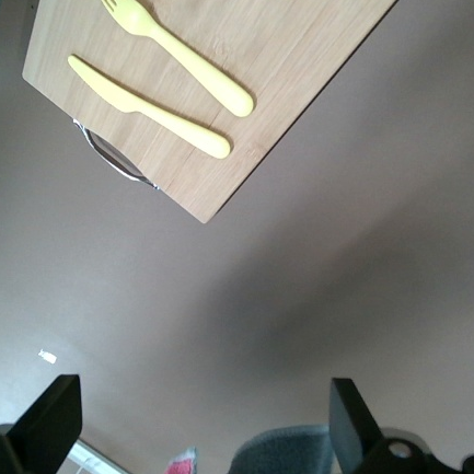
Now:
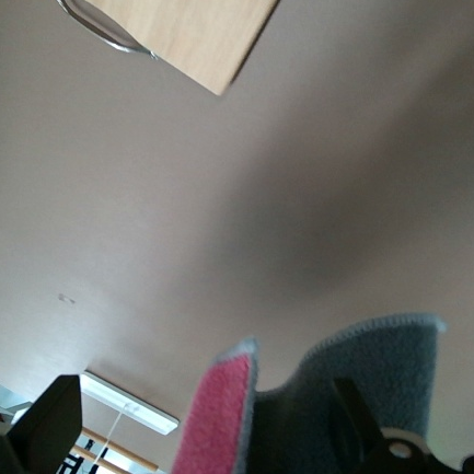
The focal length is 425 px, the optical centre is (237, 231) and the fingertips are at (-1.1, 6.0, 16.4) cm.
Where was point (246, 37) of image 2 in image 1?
[229, 190]
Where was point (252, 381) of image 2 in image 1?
out of view
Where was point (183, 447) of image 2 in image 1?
out of view
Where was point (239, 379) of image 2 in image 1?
out of view
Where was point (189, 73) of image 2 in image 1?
[183, 205]
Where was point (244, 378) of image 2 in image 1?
out of view
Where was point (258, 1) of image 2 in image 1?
[240, 169]
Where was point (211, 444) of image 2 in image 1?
out of view
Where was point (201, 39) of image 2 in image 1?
[195, 185]
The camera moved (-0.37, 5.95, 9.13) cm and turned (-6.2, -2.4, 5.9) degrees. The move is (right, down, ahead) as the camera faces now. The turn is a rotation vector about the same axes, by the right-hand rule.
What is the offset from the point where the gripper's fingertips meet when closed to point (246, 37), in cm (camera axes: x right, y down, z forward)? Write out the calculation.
In image 1: (229, 190)
Lens distortion: small
Without the rotation = (229, 190) rotated by (6.2, 2.4, -5.9) degrees = (240, 143)
Disparity in y = 143 - 37 = 106 px
Pixels from centre = 143 - 231 = -88 px
Depth = (focal length * move down - pixels from centre * move ahead) / disparity = (425 * 5.95 - (-88) * 9.13) / 106 = (2528.75 - (-803.44)) / 106 = 3332.19 / 106 = 31.4 cm
Right of the camera = (x - centre x) * depth / focal length = (246 - 237) * 31.4 / 425 = 0.7 cm
Down from the camera = (y - centre y) * depth / focal length = (37 - 231) * 31.4 / 425 = -14.3 cm
Offset = (right, down, depth) - fingertips = (0.7, -14.3, 31.4) - (-1.1, 6.0, 16.4) = (1.8, -20.3, 15.0) cm
Between the fingers? no
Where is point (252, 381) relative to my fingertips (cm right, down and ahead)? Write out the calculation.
In image 1: out of view, so can't triangulate
Depth by eye ~ 16.4 cm
Right of the camera = (x - centre x) * depth / focal length = (252 - 237) * 16.4 / 425 = 0.6 cm
Down from the camera = (y - centre y) * depth / focal length = (381 - 231) * 16.4 / 425 = 5.8 cm
Offset = (right, down, depth) - fingertips = (0.6, 5.8, 16.4) - (-1.1, 6.0, 16.4) = (1.7, -0.2, 0.0) cm
Between the fingers? yes
